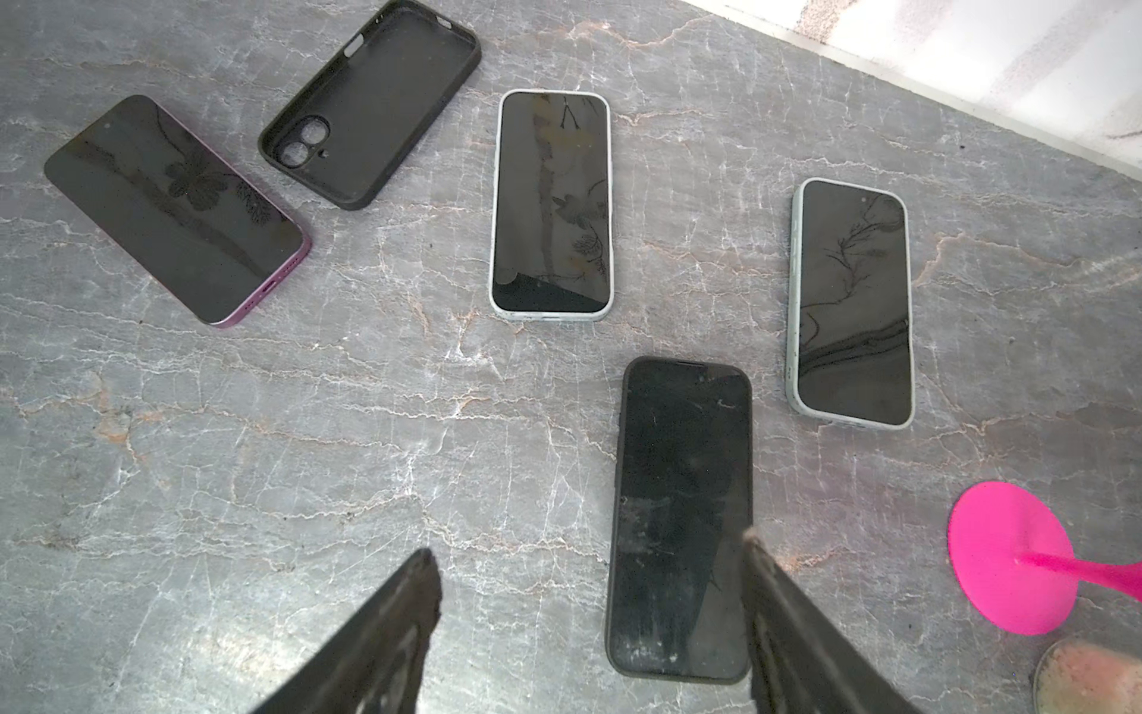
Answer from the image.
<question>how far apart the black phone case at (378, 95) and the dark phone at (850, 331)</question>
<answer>about 33.6 cm</answer>
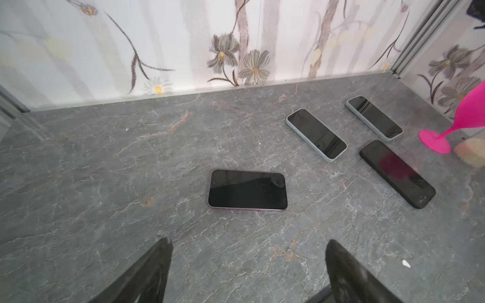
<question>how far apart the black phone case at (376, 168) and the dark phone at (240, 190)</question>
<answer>about 30.8 cm</answer>
